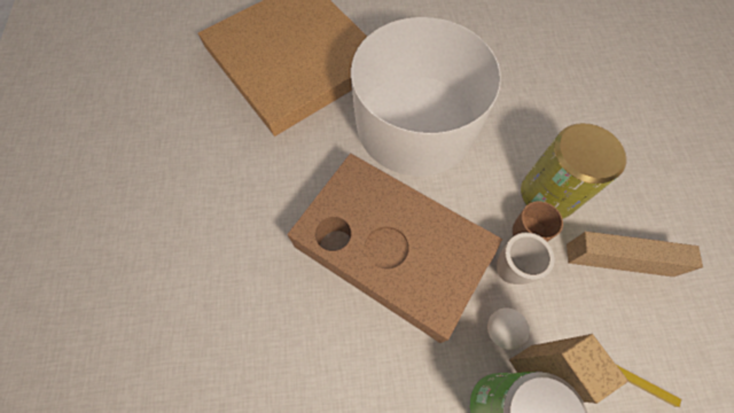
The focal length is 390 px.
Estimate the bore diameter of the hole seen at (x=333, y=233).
0.041 metres.

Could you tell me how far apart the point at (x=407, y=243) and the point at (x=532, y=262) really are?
0.146 metres.

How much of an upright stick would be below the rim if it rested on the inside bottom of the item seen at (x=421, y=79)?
0.101 metres.

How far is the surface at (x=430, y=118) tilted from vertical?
90 degrees.

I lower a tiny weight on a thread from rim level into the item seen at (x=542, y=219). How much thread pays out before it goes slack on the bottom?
0.041 metres.

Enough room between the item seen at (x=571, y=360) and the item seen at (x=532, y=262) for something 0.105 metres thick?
No.

